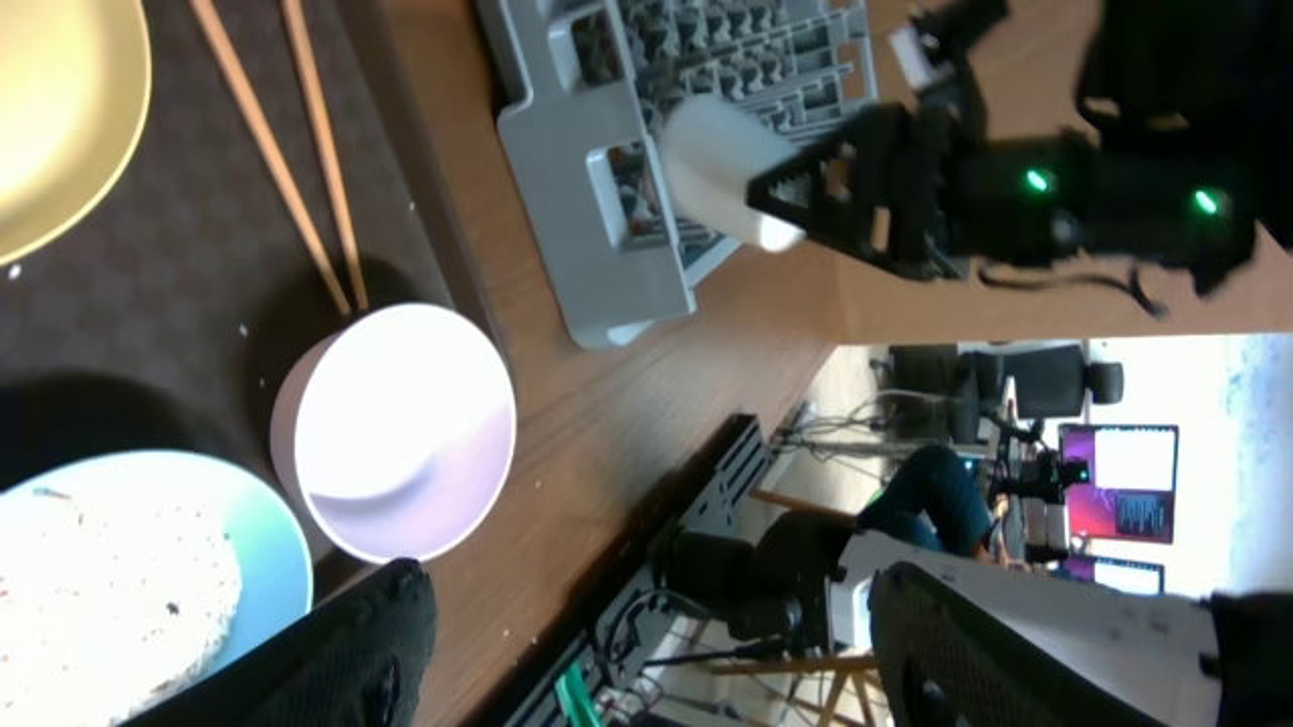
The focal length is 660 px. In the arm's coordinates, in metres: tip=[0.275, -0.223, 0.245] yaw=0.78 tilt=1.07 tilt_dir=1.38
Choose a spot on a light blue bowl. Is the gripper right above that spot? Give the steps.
Light blue bowl: at (263, 528)
Spot straight below the gripper: (92, 485)
Error right in the image ~ 0.052 m
Error up in the image ~ -0.021 m
Image right, in the arm's axes = (cos(yaw), sin(yaw)) = (cos(0.78), sin(0.78)) = (0.711, 0.703)
Image up, in the arm's axes = (-sin(yaw), cos(yaw)) = (-0.703, 0.711)
Move = error right * image right + error up * image up = 0.052 * (0.711, 0.703) + (-0.021) * (-0.703, 0.711) = (0.052, 0.022) m
New position = tip + move = (0.275, -0.223) + (0.052, 0.022) = (0.327, -0.201) m
Length of the move = sqrt(0.052**2 + 0.022**2) = 0.056 m
Lined up (within 0.02 m)? 0.056 >= 0.02, so no
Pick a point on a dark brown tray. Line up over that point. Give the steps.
Dark brown tray: at (168, 305)
Spot straight below the gripper: (92, 485)
Error right in the image ~ 0.027 m
Error up in the image ~ 0.067 m
Image right, in the arm's axes = (cos(yaw), sin(yaw)) = (cos(0.78), sin(0.78)) = (0.711, 0.703)
Image up, in the arm's axes = (-sin(yaw), cos(yaw)) = (-0.703, 0.711)
Move = error right * image right + error up * image up = 0.027 * (0.711, 0.703) + 0.067 * (-0.703, 0.711) = (-0.028, 0.067) m
New position = tip + move = (0.275, -0.223) + (-0.028, 0.067) = (0.247, -0.156) m
Length of the move = sqrt((-0.028)**2 + 0.067**2) = 0.073 m
Lined up to begin with (within 0.02 m)? 0.073 >= 0.02, so no
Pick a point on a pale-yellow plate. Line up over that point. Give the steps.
Pale-yellow plate: at (73, 41)
Spot straight below the gripper: (92, 485)
Error right in the image ~ -0.009 m
Error up in the image ~ 0.156 m
Image right, in the arm's axes = (cos(yaw), sin(yaw)) = (cos(0.78), sin(0.78)) = (0.711, 0.703)
Image up, in the arm's axes = (-sin(yaw), cos(yaw)) = (-0.703, 0.711)
Move = error right * image right + error up * image up = -0.009 * (0.711, 0.703) + 0.156 * (-0.703, 0.711) = (-0.116, 0.105) m
New position = tip + move = (0.275, -0.223) + (-0.116, 0.105) = (0.159, -0.118) m
Length of the move = sqrt((-0.116)**2 + 0.105**2) = 0.156 m
Lined up to begin with (within 0.02 m)? 0.156 >= 0.02, so no
